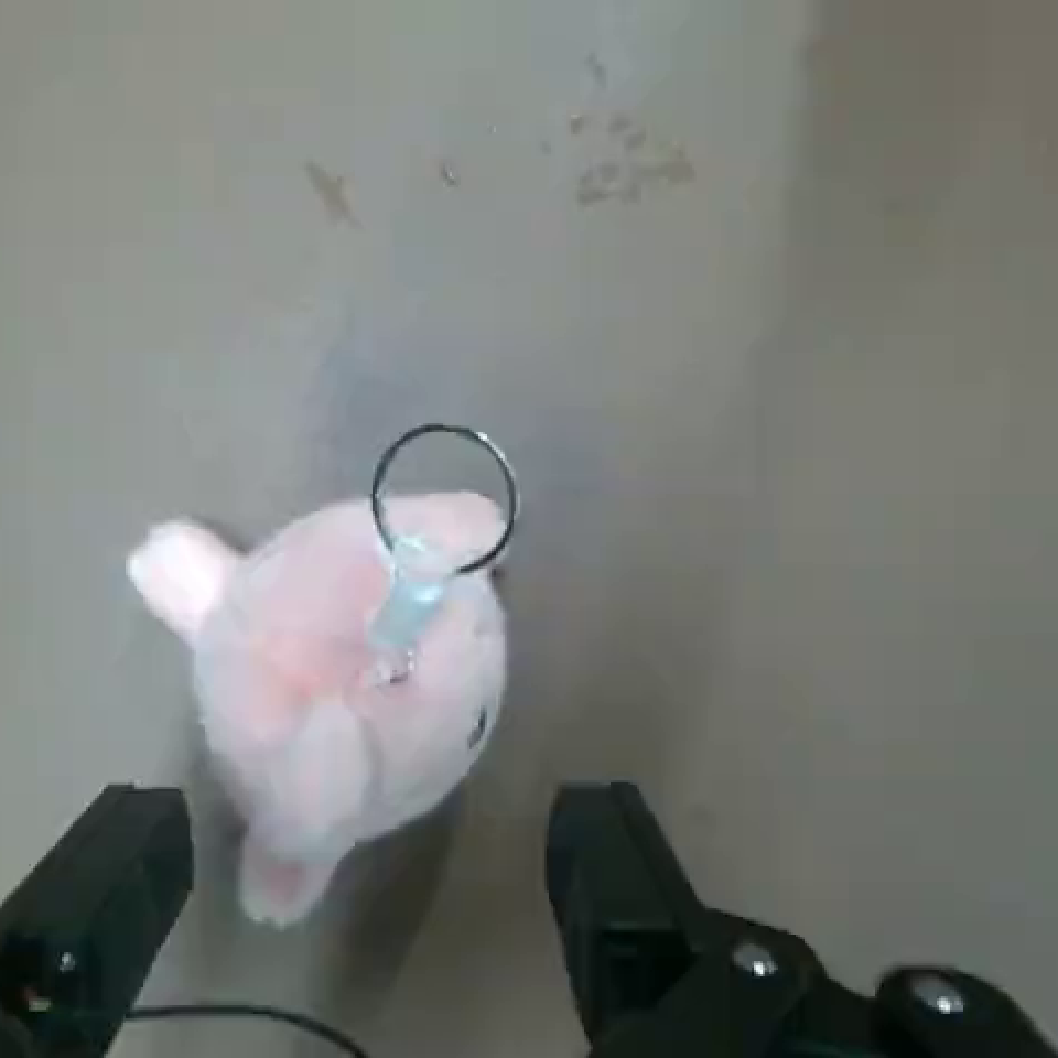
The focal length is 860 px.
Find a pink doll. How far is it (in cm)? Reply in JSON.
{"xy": [333, 748], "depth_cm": 15.6}
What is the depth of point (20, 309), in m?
0.25
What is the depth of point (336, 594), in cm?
16.7
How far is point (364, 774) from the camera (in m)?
0.16
